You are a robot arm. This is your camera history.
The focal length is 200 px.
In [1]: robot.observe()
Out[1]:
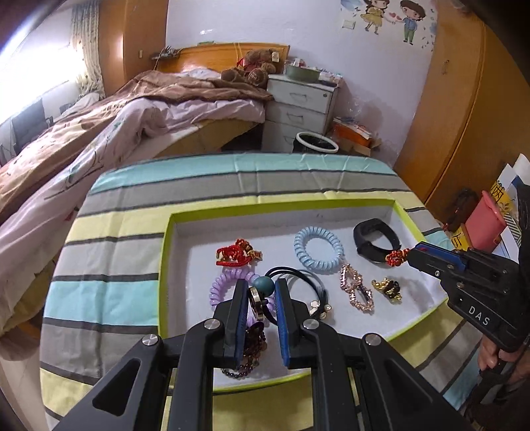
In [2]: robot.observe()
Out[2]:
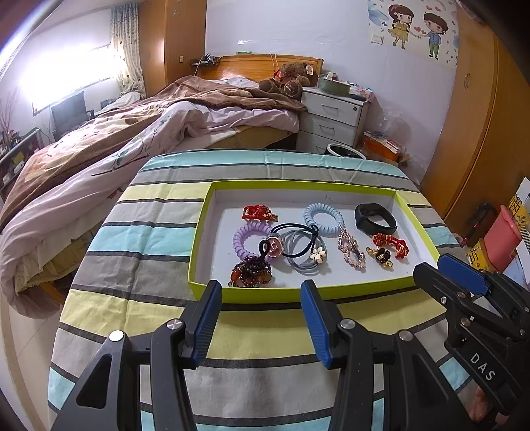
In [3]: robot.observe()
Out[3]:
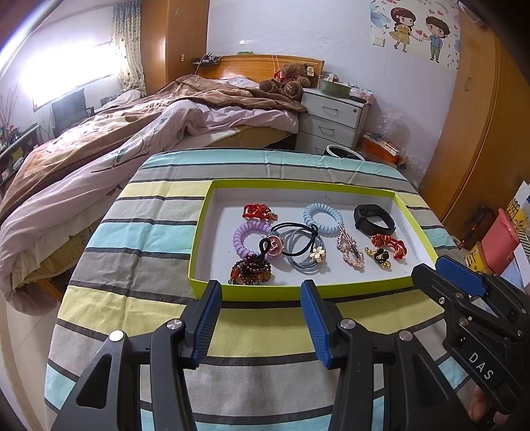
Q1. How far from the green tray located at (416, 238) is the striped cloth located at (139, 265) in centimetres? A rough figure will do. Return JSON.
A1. {"estimate_cm": 35}

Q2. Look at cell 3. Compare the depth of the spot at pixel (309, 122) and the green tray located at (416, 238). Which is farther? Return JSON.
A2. {"estimate": "spot at pixel (309, 122)"}

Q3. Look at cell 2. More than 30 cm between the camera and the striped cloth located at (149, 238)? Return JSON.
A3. {"estimate": false}

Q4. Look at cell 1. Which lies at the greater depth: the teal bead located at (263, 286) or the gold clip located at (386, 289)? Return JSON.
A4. {"estimate": "gold clip"}

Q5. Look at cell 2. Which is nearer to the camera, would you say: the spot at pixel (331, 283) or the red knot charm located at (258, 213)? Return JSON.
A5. {"estimate": "spot at pixel (331, 283)"}

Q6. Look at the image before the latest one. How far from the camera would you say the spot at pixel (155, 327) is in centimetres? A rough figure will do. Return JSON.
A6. {"estimate_cm": 15}

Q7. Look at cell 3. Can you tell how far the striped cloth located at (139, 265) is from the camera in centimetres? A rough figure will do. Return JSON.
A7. {"estimate_cm": 18}

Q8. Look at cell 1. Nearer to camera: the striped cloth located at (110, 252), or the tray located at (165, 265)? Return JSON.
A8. {"estimate": "tray"}

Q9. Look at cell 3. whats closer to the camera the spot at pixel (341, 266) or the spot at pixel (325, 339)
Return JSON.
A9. {"estimate": "spot at pixel (325, 339)"}

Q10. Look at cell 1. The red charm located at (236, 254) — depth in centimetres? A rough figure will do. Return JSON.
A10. {"estimate_cm": 17}

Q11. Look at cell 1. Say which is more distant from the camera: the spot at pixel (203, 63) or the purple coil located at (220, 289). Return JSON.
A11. {"estimate": "spot at pixel (203, 63)"}

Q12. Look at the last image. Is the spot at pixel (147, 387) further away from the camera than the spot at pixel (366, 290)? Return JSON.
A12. {"estimate": false}

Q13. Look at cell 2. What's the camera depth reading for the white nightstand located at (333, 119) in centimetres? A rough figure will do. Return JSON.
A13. {"estimate_cm": 107}

